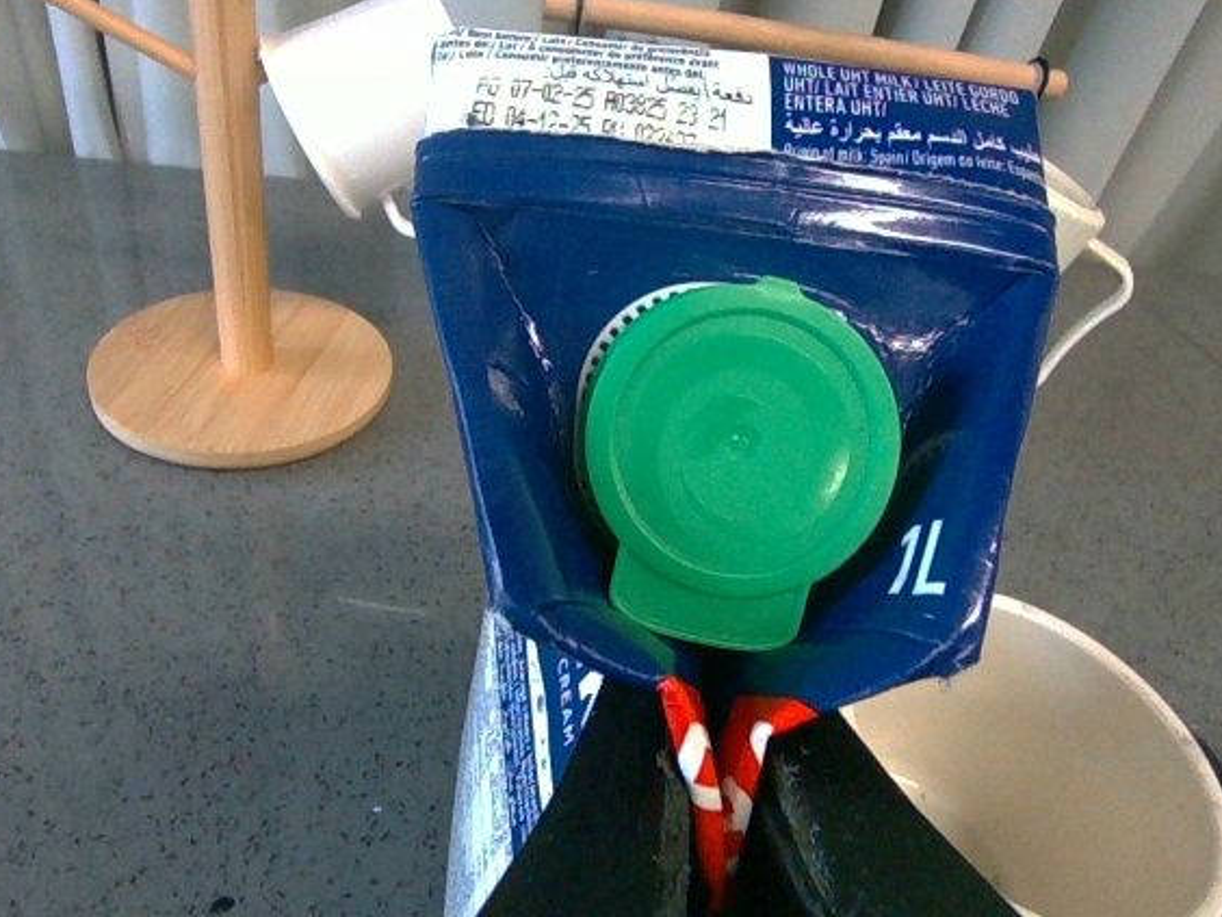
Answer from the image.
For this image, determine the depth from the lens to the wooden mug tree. I'd estimate 36.2 centimeters.
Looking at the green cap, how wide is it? My estimate is 2.9 centimeters.
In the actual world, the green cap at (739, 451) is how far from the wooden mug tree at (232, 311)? Roughly 33.3 centimeters.
